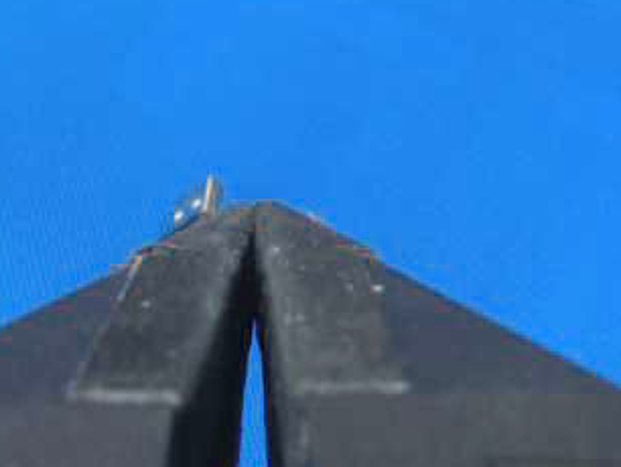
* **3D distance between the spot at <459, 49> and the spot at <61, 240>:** 12.5 cm
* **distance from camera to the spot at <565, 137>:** 33.6 cm
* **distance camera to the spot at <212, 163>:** 30.4 cm
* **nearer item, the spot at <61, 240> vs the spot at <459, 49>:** the spot at <61, 240>
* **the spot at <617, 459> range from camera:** 7.6 cm
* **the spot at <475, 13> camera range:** 35.9 cm
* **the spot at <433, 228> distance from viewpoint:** 30.7 cm
